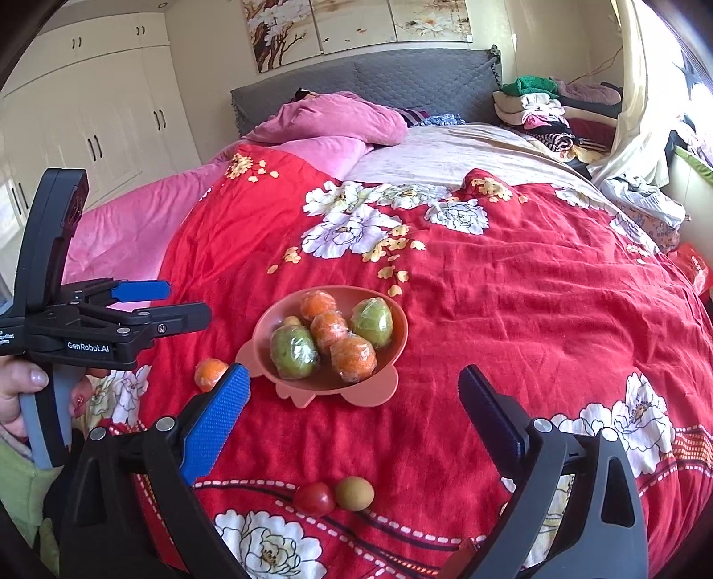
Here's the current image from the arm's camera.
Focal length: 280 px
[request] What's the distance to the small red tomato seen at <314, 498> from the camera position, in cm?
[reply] 14.8
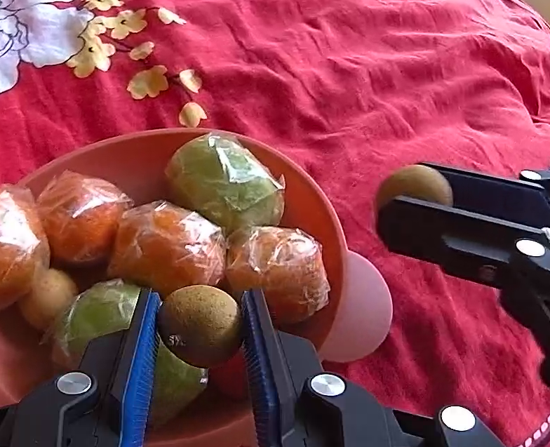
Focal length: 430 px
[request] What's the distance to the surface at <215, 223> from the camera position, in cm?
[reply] 16.5
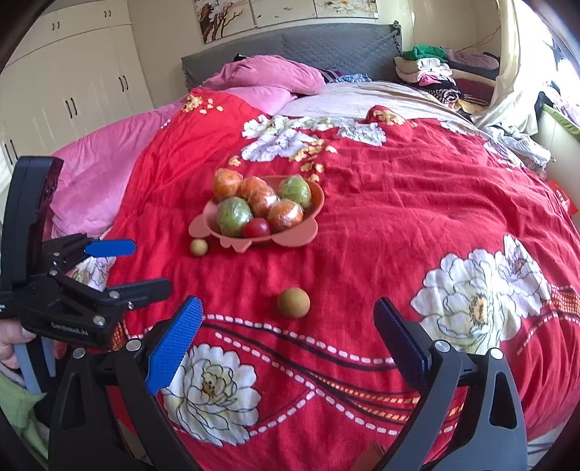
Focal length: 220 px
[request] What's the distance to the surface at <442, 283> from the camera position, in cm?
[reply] 15.1
